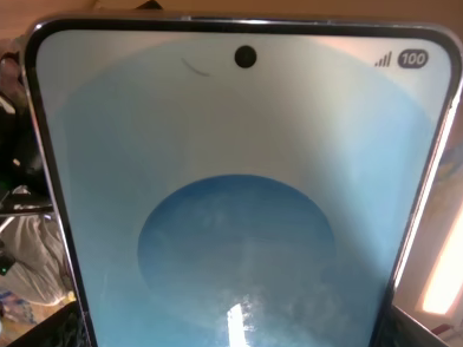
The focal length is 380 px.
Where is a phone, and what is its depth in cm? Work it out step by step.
Location: (241, 132)
Endpoints: (54, 204), (422, 204)
Apparent size = 422 - 54 = 368 px
Physical size ≈ 6.8 cm
Distance from the camera = focal length × physical size / apparent size = 380 × 6.8 / 368 = 7.0 cm
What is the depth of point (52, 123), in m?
0.063
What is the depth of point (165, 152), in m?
0.066
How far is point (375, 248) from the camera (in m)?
0.075
